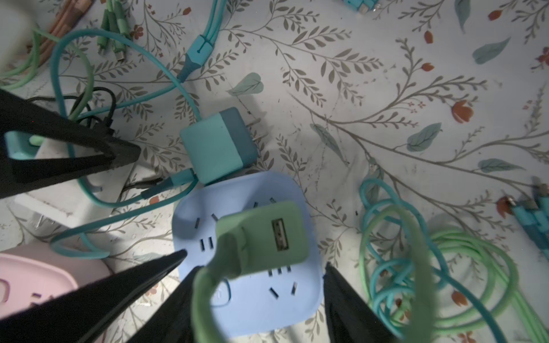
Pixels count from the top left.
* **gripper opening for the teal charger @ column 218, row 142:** 4.5 cm
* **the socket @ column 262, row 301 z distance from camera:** 12.7 cm
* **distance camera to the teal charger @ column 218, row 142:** 13.7 cm
